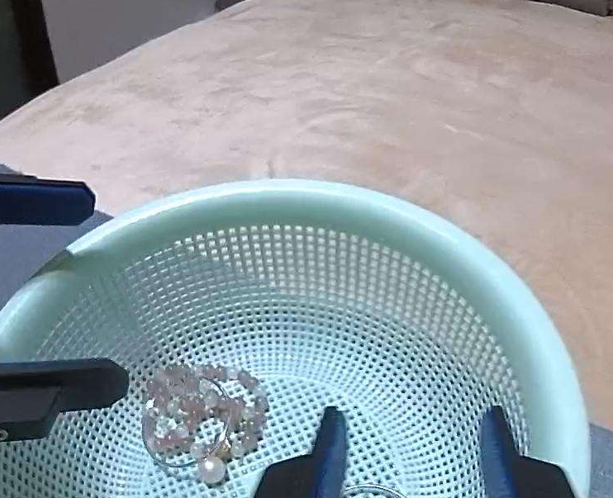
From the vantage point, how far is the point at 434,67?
1.809ft

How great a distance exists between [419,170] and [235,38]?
0.516 metres

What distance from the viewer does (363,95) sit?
48.9cm

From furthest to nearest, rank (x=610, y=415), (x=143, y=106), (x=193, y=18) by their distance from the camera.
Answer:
(x=193, y=18)
(x=143, y=106)
(x=610, y=415)

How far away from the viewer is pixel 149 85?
2.019 feet

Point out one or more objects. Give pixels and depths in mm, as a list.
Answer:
- plush beige bed (573,144): 386 mm

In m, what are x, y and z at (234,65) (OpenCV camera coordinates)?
(-0.101, -0.238, 0.630)

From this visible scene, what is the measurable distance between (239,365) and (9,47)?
173.1cm

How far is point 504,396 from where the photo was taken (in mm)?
153

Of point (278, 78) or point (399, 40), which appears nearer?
point (278, 78)

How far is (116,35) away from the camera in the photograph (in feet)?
5.734

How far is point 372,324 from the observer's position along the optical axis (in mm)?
220

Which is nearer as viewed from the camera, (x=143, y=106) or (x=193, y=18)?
(x=143, y=106)

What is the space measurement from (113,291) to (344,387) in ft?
0.361

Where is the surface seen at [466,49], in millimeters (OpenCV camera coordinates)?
(198, -267, 608)

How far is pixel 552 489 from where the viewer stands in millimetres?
78

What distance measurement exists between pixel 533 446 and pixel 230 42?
2.431ft

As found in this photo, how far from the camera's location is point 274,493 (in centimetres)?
8.3
